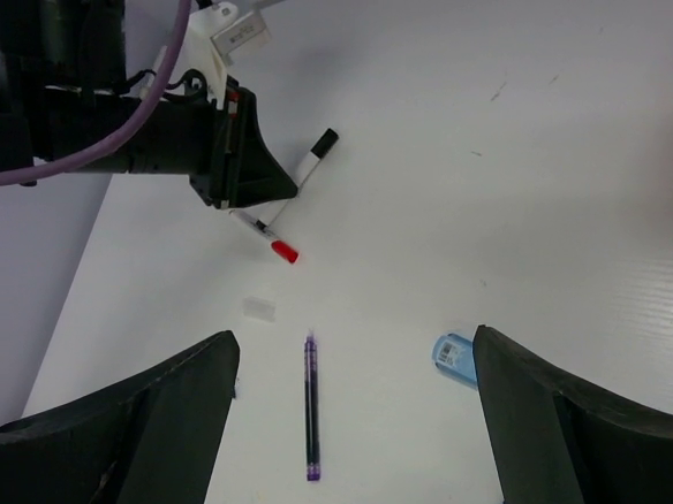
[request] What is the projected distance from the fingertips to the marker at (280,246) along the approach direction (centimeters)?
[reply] 22.5 centimeters.
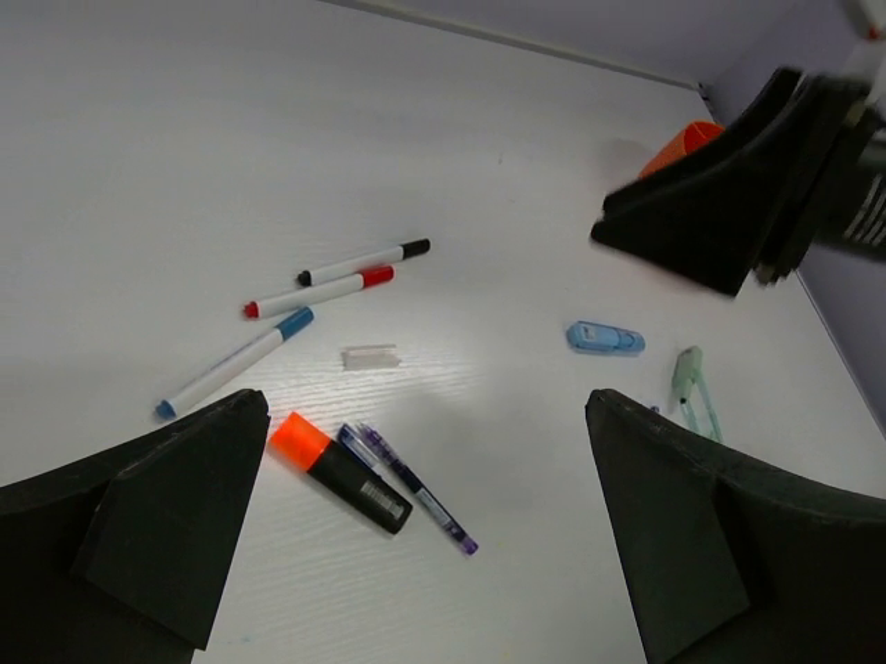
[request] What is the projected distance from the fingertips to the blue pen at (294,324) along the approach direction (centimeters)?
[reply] 17.0 centimeters.
